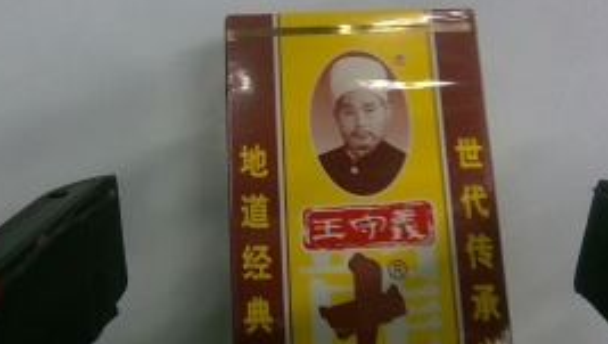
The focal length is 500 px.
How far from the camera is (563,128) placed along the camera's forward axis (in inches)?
5.44

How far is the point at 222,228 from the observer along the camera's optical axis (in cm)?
13.0

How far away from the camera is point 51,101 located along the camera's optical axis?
135 mm

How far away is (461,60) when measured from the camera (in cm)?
11.5

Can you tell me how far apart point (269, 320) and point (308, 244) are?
0.018 metres

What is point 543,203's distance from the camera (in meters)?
0.134

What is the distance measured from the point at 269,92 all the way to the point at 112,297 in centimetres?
5.4

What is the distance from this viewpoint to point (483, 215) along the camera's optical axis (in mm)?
108

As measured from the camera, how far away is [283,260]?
105mm

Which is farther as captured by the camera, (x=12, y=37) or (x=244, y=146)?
(x=12, y=37)

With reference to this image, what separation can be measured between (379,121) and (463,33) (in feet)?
0.098

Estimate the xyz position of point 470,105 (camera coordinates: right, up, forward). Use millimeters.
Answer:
(38, 15, 113)

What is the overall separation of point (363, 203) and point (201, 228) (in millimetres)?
46

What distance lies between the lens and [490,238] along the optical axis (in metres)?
0.107

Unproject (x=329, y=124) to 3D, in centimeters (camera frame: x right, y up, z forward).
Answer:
(0.6, 1.1, 11.1)

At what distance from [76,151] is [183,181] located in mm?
30

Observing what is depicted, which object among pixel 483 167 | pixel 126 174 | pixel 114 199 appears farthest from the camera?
pixel 126 174

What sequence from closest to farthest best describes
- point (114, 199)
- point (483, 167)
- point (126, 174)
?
1. point (114, 199)
2. point (483, 167)
3. point (126, 174)

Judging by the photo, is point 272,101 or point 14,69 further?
point 14,69

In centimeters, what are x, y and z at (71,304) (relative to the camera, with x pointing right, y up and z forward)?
(-3.6, -2.1, 7.7)

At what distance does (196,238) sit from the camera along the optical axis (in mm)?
129

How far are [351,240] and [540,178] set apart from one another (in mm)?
63

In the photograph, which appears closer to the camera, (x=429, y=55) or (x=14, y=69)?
(x=429, y=55)
